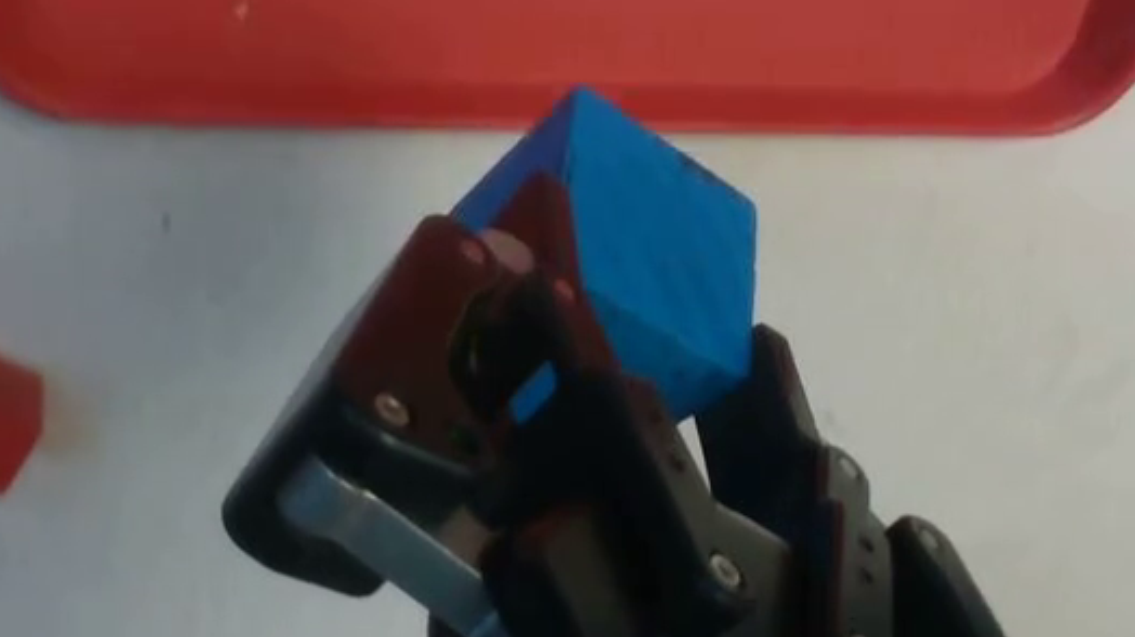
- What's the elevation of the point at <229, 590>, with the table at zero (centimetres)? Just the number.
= 0.0
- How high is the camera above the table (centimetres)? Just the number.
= 36.8
